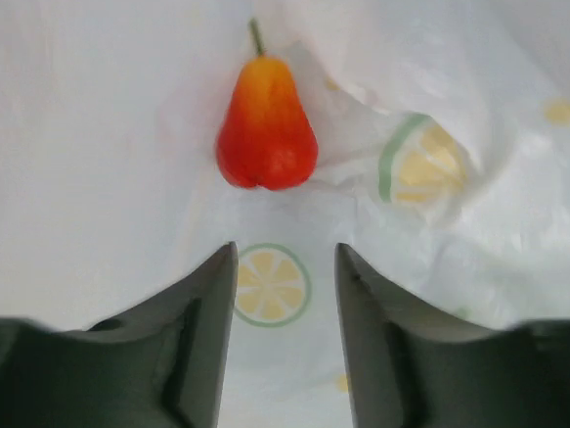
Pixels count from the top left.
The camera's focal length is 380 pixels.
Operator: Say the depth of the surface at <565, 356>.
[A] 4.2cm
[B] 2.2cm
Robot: [A]
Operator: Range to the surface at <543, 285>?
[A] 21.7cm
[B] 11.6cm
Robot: [A]
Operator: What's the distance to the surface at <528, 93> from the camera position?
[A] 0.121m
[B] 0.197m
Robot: [B]
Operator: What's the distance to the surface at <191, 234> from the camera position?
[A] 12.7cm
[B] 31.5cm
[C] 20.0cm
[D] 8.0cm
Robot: [B]
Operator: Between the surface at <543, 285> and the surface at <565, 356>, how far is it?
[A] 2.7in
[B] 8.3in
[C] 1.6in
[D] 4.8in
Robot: [B]
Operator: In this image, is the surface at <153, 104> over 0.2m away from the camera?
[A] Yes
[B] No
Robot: [A]
